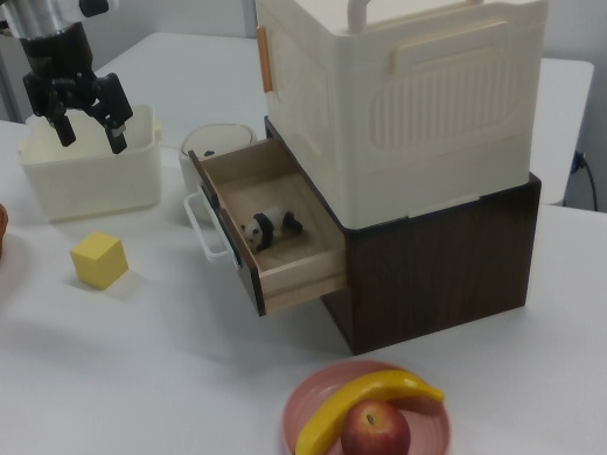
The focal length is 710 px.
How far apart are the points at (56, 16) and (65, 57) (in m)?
0.050
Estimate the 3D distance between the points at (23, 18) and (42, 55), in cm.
4.8
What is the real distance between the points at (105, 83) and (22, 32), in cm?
10.7
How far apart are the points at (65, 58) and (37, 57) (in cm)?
3.2
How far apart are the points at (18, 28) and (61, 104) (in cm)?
12.2
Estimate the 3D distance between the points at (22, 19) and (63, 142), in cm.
19.7
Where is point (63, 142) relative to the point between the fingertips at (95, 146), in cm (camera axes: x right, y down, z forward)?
-4.4, -0.6, 1.3
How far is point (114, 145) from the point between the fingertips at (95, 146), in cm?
5.2
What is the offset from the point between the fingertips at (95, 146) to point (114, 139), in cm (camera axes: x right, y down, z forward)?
3.3, -0.6, -4.2
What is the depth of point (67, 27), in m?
0.822
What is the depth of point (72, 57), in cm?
82.8
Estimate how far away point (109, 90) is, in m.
0.837
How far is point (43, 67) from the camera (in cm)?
82.8
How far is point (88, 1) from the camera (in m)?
0.801
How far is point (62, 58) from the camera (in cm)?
82.2
